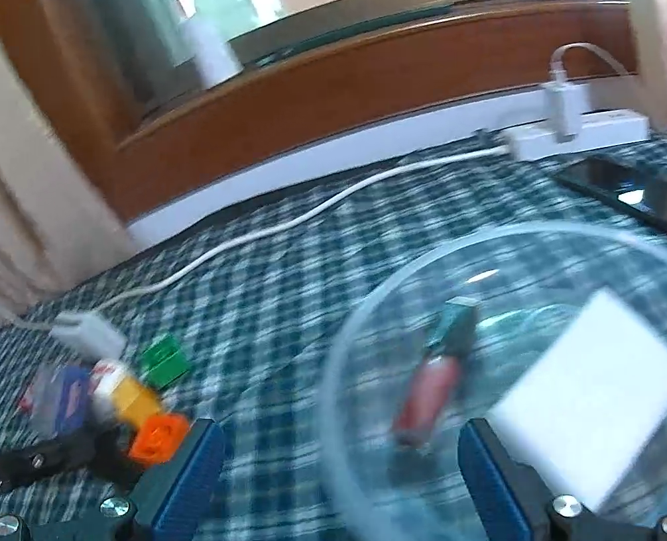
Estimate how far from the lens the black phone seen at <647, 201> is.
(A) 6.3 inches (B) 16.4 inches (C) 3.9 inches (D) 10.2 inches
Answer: D
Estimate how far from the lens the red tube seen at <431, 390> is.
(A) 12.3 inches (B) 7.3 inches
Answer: B
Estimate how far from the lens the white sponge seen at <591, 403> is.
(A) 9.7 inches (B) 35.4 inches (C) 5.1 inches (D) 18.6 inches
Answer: C
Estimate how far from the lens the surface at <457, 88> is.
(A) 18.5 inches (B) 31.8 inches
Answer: A
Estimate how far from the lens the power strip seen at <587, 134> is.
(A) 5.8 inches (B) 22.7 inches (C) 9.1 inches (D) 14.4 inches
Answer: D
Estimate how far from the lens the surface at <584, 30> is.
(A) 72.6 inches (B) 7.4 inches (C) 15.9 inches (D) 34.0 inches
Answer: C
